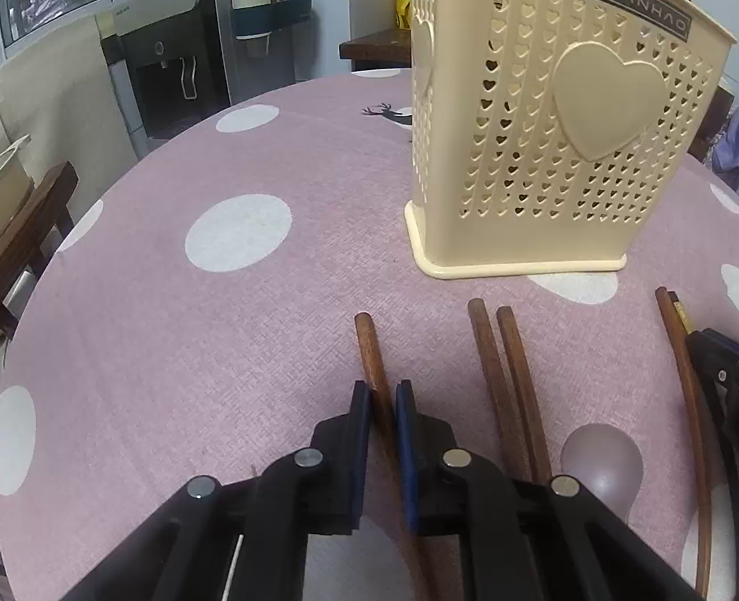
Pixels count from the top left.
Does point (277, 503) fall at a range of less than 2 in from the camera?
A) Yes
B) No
B
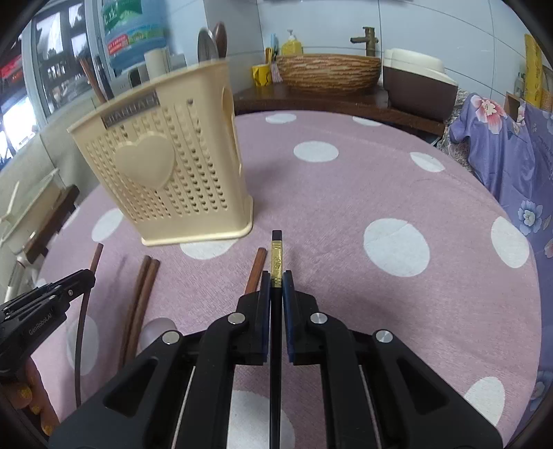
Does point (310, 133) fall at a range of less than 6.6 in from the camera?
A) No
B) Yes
A
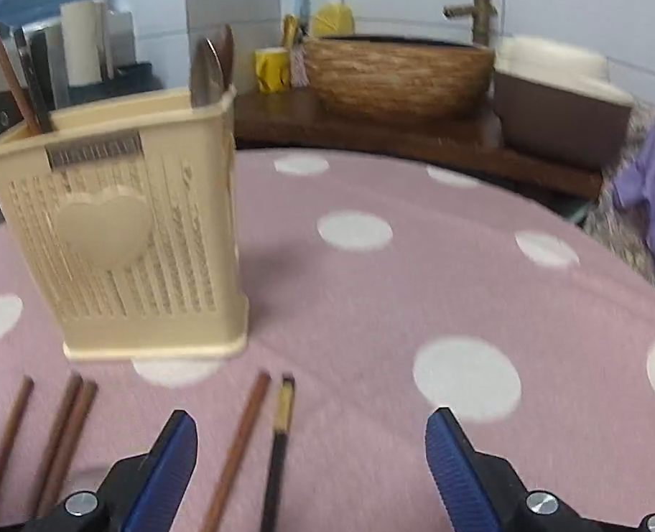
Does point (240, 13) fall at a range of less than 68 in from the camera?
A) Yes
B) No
A
